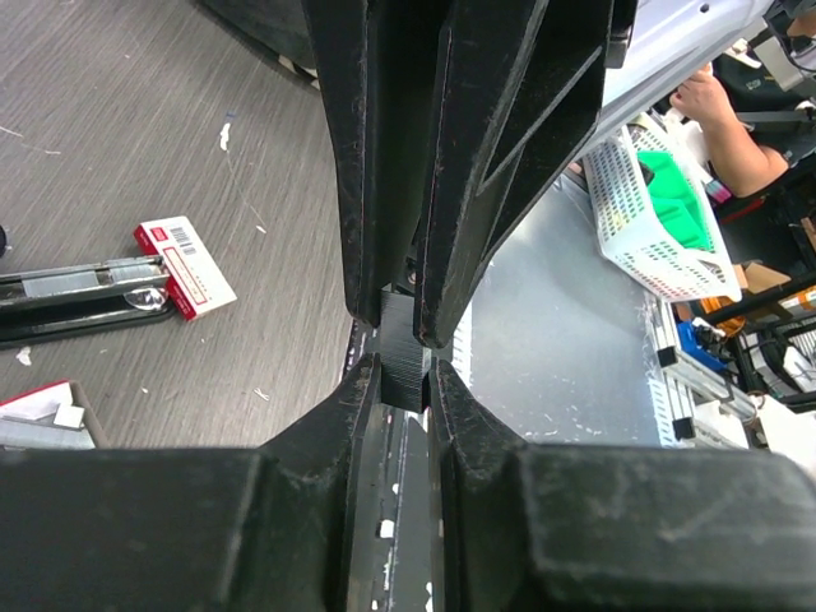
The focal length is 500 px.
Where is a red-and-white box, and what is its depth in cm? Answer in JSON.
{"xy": [199, 290], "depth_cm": 32.6}
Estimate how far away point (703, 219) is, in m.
0.85
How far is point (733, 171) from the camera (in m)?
1.22
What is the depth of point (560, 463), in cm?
3.5
